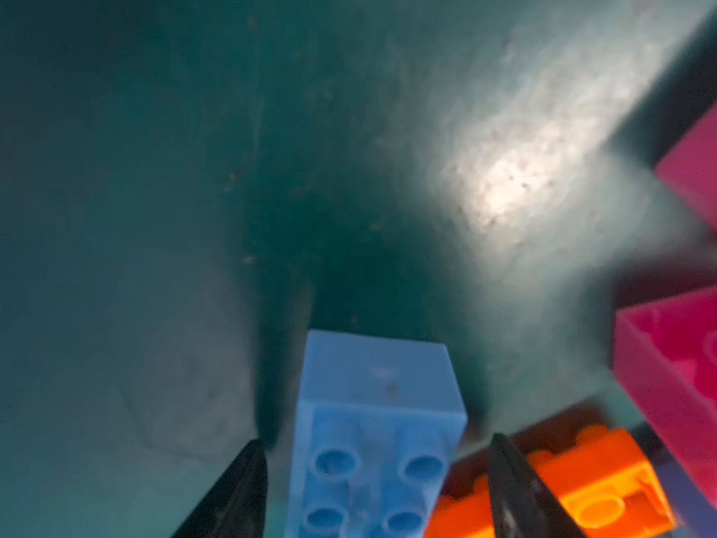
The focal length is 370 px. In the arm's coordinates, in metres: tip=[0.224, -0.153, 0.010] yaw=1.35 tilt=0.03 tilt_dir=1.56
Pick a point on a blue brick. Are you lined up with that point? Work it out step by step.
Blue brick: pixel (374, 427)
Where the gripper would land: (373, 451)
Error right in the picture: about 0.000 m
Error up in the picture: about 0.028 m
Picture right, in the arm's axes = (cos(yaw), sin(yaw)) = (cos(1.35), sin(1.35)) = (0.219, 0.976)
Picture up, in the arm's axes = (-sin(yaw), cos(yaw)) = (-0.976, 0.219)
Move = error right * picture right + error up * picture up = 0.000 * (0.219, 0.976) + 0.028 * (-0.976, 0.219) = (-0.027, 0.006) m
New position = tip + move = (0.224, -0.153) + (-0.027, 0.006) = (0.197, -0.147) m
Length of the move = sqrt((-0.027)^2 + 0.006^2) = 0.028 m
Lined up (within 0.02 m)? 0.028 >= 0.02, so no
